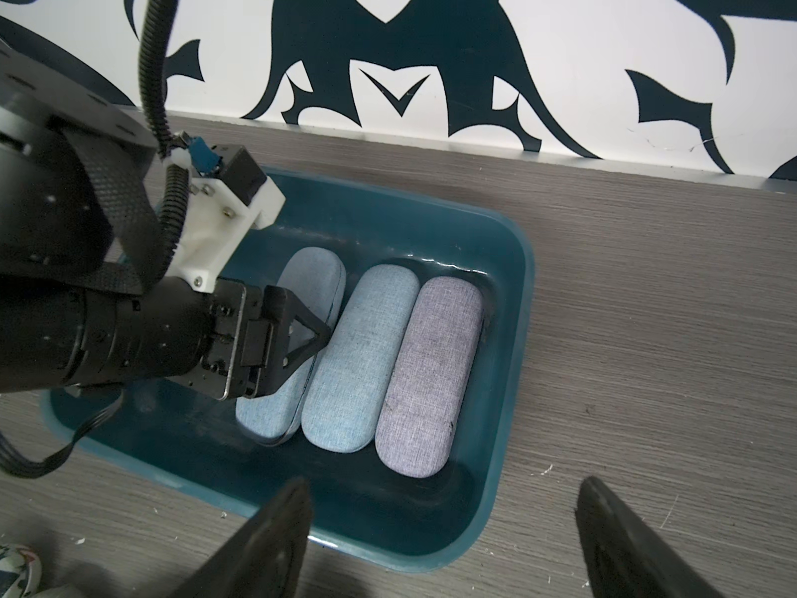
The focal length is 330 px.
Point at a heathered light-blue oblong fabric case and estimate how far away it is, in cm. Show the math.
Location: (351, 378)
Edge pixels: (327, 346), (393, 367)
Apparent span = √((393 - 327)² + (367 - 346)²) = 69 px
Real span ≈ 5.9 cm
Distance from the camera = focal length · real span / apparent span = 330 · 5.9 / 69 = 28.2 cm
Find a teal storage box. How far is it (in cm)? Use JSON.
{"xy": [172, 430], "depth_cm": 29.0}
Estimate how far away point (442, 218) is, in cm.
29.9
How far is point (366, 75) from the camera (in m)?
0.392
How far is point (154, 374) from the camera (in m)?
0.180
